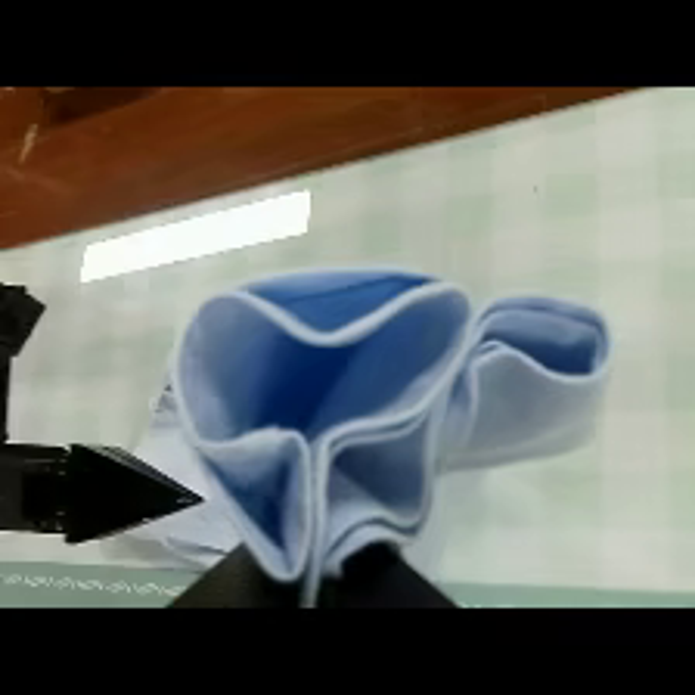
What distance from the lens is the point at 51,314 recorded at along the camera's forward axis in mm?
787

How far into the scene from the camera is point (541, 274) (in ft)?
1.74

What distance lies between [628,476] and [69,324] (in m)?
0.57

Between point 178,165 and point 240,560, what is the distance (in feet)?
2.21

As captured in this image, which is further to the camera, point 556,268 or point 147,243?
point 147,243

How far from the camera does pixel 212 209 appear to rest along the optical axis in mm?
712

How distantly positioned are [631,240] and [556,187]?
7.3cm

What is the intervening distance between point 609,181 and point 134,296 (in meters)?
0.45

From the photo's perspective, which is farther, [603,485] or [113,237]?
[113,237]

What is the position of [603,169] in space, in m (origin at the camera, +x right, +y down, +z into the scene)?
(0.224, -0.161, 0.529)

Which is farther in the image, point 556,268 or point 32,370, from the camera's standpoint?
point 32,370

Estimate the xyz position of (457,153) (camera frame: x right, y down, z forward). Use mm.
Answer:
(130, -195, 594)

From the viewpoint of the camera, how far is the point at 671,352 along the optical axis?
47.2cm

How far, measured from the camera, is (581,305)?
50.9 centimetres

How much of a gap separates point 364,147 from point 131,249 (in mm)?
271

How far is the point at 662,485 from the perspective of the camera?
0.45 metres

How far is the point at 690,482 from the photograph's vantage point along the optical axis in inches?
17.56

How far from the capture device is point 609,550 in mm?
455

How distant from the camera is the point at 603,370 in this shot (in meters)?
0.49

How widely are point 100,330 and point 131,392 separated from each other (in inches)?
3.60

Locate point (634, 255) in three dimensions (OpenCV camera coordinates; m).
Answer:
(0.234, -0.092, 0.501)
